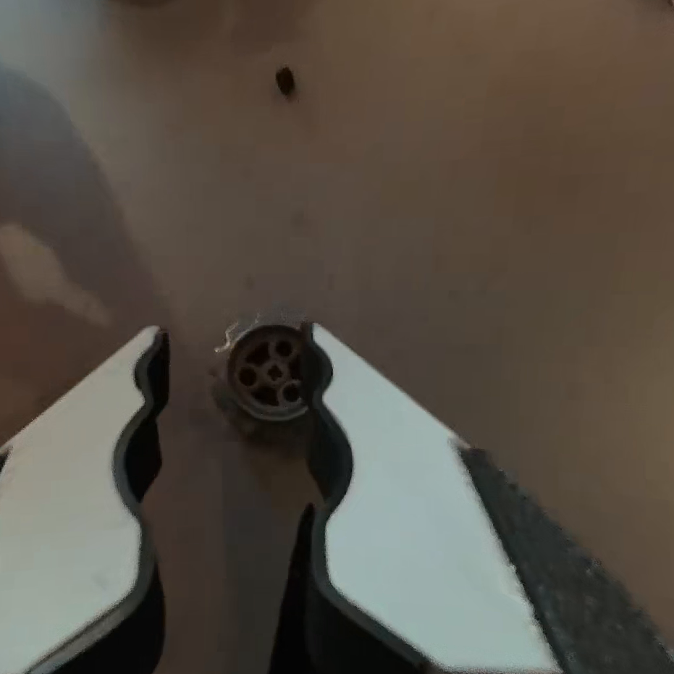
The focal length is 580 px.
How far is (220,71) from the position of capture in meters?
0.214

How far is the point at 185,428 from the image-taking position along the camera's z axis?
0.178m

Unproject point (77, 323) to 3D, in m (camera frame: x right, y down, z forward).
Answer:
(-0.087, -0.004, 0.182)

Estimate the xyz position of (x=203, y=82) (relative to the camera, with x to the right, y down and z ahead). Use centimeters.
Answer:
(-5.0, -9.0, 21.2)

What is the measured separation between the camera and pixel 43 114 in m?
0.201

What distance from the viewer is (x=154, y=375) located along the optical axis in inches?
4.60

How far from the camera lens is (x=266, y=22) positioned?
22.2 centimetres

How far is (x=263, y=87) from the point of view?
8.46 inches

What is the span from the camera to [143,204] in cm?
19.7

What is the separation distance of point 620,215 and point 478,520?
16.5cm

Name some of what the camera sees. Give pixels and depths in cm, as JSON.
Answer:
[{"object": "grey wheel hub", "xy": [266, 376], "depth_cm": 17.4}]

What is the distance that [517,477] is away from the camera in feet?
0.617
